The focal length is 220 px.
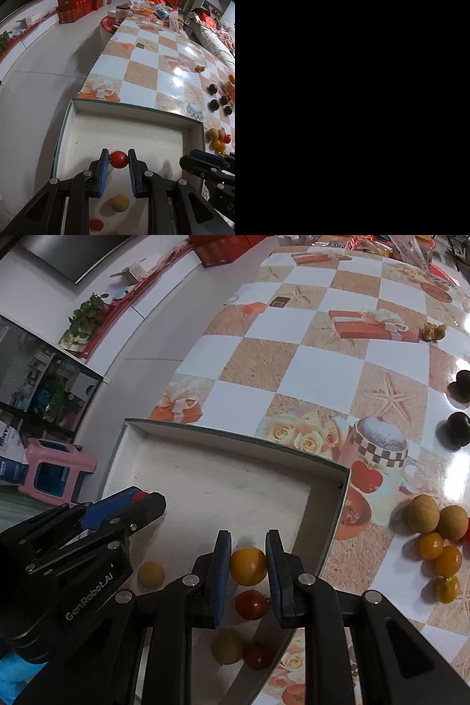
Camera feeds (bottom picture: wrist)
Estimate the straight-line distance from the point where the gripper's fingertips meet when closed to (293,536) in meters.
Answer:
0.04

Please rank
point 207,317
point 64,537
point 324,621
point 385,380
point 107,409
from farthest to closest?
point 107,409
point 207,317
point 385,380
point 64,537
point 324,621

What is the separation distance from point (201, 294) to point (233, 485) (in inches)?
69.16

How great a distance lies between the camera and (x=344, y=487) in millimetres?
118

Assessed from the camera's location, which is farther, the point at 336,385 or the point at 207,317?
the point at 207,317

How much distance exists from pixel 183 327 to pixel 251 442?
1.44 metres

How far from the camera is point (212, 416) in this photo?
208mm

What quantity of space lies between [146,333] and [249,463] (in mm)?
1743

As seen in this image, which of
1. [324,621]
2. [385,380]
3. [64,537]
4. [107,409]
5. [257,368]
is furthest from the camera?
[107,409]

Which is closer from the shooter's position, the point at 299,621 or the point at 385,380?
the point at 299,621

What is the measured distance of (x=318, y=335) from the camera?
0.614 feet

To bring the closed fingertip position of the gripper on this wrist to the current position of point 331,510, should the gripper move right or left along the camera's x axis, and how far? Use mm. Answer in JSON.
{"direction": "right", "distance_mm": 61}

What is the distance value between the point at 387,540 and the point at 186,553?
0.529 ft

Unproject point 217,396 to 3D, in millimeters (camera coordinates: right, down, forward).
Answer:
(-19, -73, 213)

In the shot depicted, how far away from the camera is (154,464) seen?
0.22m

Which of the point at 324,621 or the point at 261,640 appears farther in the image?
the point at 261,640

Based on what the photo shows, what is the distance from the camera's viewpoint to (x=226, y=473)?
0.607ft

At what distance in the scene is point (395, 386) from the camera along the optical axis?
5.78 inches

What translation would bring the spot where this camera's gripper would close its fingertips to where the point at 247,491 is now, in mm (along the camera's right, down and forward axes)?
(2, -27, 47)

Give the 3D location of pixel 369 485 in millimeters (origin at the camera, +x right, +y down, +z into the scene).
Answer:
(98, 10, 142)

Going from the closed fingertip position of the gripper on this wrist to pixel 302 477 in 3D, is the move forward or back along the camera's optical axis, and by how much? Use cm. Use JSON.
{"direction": "forward", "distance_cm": 3.4}

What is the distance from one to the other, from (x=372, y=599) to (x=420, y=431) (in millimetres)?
150

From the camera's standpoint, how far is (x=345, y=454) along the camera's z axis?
0.15 metres

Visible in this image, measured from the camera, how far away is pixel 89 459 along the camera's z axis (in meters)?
1.16

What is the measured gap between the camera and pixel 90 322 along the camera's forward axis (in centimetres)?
112.2

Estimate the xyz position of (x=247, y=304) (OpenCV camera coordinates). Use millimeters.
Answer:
(13, -223, 238)

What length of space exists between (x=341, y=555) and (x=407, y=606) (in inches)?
2.93
